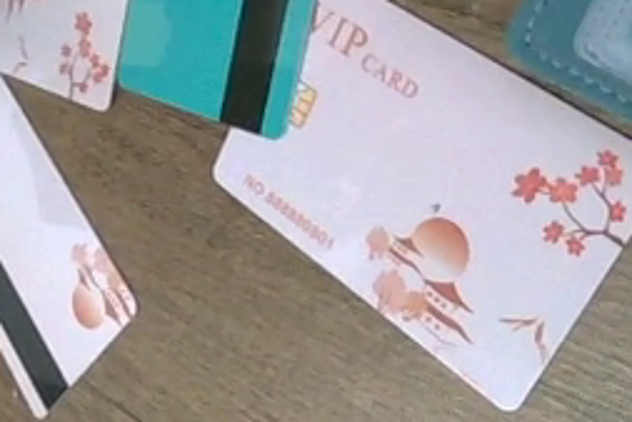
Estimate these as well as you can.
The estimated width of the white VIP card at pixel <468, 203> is 71 mm.
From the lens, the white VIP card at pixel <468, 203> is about 183 mm away.
